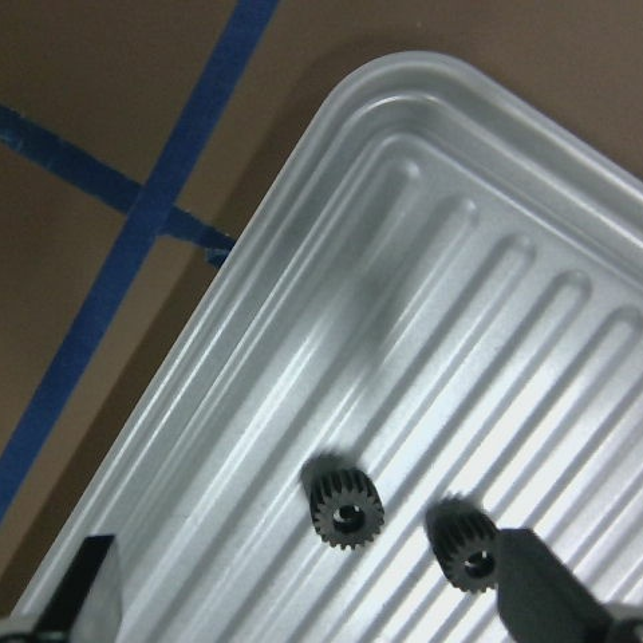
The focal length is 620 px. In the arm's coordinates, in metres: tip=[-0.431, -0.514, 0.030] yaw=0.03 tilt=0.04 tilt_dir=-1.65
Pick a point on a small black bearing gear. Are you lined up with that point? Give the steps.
Small black bearing gear: pixel (346, 509)
Where the gripper would land: (297, 488)
Gap right in the image ≈ 0.015 m
Gap up in the image ≈ -0.003 m
Image right, in the arm's axes = (cos(yaw), sin(yaw)) = (cos(0.03), sin(0.03)) = (1.000, 0.030)
Image up, in the arm's axes = (-sin(yaw), cos(yaw)) = (-0.030, 1.000)
Move = gap right × image right + gap up × image up = 0.015 × (1.000, 0.030) + (-0.003) × (-0.030, 1.000) = (0.015, -0.003) m
Goal = tip + move = (-0.431, -0.514) + (0.015, -0.003) = (-0.416, -0.517) m
Distance to move = √(0.015² + (-0.003)²) = 0.015 m
Lined up (within 0.02 m)? 0.015 < 0.02, so yes
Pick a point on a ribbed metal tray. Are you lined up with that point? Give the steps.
Ribbed metal tray: pixel (445, 307)
Where the gripper would land: (297, 488)
Gap right in the image ≈ 0.044 m
Gap up in the image ≈ 0.057 m
Image right, in the arm's axes = (cos(yaw), sin(yaw)) = (cos(0.03), sin(0.03)) = (1.000, 0.030)
Image up, in the arm's axes = (-sin(yaw), cos(yaw)) = (-0.030, 1.000)
Move = gap right × image right + gap up × image up = 0.044 × (1.000, 0.030) + 0.057 × (-0.030, 1.000) = (0.042, 0.058) m
Goal = tip + move = (-0.431, -0.514) + (0.042, 0.058) = (-0.389, -0.456) m
Distance to move = √(0.042² + 0.058²) = 0.072 m
Lined up (within 0.02 m)? 0.072 ≥ 0.02, so no
